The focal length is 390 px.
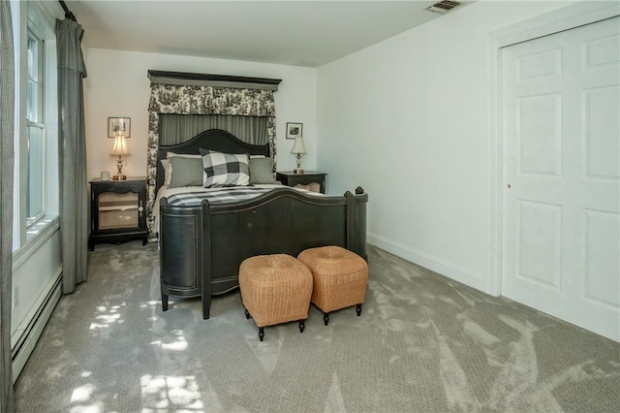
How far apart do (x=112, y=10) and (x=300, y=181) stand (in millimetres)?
2885

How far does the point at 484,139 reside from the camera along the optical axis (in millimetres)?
3156

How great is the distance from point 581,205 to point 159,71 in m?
4.64

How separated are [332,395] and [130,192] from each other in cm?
374

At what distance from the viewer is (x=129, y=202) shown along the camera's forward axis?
184 inches

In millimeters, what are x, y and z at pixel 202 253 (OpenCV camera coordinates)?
(-744, 327, 2705)

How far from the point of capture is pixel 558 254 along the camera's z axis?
9.02ft

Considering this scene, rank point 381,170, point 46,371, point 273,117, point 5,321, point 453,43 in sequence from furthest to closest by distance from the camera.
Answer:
point 273,117, point 381,170, point 453,43, point 46,371, point 5,321

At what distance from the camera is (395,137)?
429 centimetres

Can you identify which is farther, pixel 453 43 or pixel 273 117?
pixel 273 117

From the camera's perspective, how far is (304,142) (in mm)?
6043

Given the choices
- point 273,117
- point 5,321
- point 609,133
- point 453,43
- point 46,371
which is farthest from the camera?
point 273,117

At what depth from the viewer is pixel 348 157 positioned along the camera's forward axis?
525cm

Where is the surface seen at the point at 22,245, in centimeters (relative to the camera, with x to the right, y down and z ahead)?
(-168, 23, 227)

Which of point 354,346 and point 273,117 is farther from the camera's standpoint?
point 273,117

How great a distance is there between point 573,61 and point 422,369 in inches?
86.9

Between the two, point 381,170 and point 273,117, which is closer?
point 381,170

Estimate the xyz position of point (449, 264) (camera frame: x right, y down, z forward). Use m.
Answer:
(1.29, 0.54, 3.62)

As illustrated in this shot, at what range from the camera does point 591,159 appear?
2.52 m

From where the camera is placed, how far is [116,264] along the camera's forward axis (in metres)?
4.00

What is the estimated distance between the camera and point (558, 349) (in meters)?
2.29

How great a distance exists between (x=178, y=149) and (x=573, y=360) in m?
4.58

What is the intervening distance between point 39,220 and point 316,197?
216 centimetres
